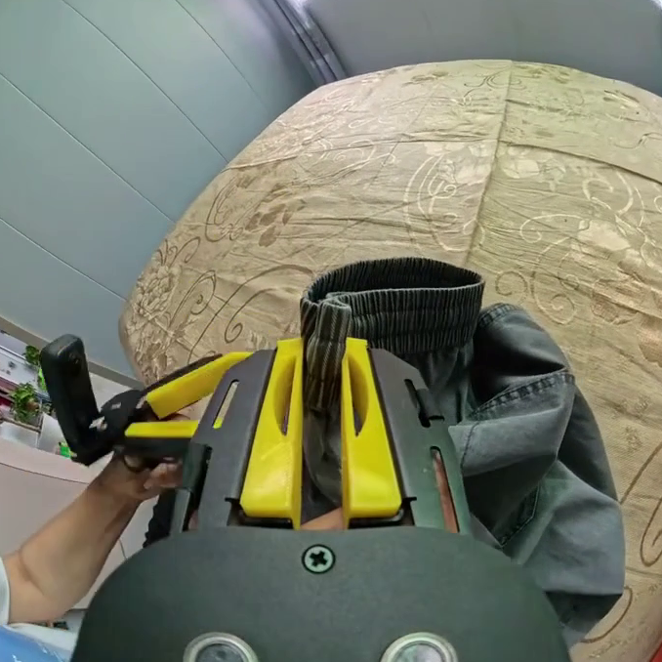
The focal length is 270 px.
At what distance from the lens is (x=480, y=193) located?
1.639ft

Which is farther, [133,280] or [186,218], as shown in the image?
[133,280]

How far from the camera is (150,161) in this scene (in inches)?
58.03

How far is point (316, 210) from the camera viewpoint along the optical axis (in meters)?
0.713

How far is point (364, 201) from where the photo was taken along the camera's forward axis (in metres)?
0.644

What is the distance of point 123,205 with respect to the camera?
1.445m

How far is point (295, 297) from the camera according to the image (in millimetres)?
569

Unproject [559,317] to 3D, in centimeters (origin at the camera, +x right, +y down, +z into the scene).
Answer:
(35.5, -2.8, 34.0)

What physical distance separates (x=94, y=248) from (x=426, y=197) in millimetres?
1984

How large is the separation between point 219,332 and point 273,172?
702mm

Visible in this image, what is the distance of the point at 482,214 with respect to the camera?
0.477 metres

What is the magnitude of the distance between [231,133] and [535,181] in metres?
2.261

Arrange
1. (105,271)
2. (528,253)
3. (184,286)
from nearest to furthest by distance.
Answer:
(528,253) → (184,286) → (105,271)

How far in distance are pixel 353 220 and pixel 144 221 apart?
1759mm

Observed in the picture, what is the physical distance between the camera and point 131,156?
135.6 cm

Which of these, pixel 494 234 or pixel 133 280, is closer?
pixel 494 234

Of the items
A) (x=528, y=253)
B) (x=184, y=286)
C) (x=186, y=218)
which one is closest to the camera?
(x=528, y=253)

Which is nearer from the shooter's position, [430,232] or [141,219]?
[430,232]

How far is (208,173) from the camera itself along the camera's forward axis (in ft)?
6.016

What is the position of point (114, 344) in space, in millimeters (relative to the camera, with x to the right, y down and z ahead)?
(-1620, 68, 1671)

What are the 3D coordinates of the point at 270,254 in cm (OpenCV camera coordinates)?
(-16.0, -20.8, 71.5)

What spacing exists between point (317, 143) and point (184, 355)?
909mm

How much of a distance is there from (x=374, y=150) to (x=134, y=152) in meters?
1.730
